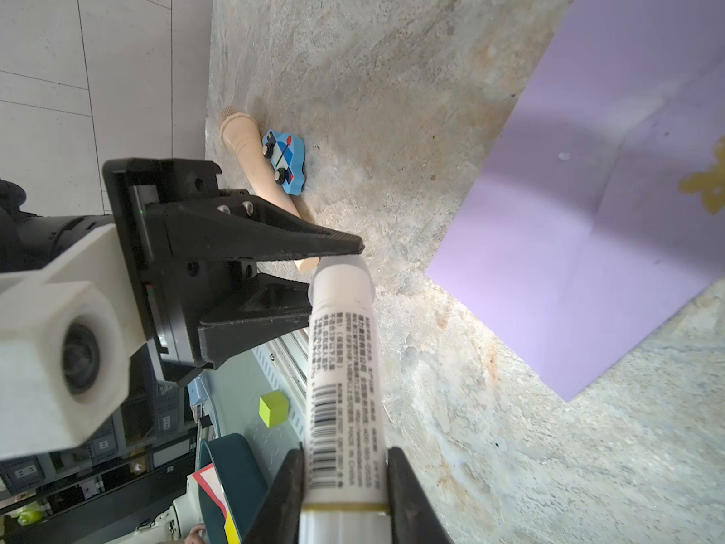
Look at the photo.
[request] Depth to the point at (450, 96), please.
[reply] 21.0 centimetres.
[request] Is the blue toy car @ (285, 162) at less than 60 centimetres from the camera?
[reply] Yes.
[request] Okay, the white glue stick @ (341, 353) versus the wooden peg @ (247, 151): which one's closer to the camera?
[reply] The white glue stick.
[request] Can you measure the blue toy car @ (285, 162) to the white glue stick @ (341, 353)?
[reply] 28.3 centimetres.
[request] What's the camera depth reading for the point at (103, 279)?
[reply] 10.5 centimetres.
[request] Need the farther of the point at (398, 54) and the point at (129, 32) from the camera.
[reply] The point at (129, 32).
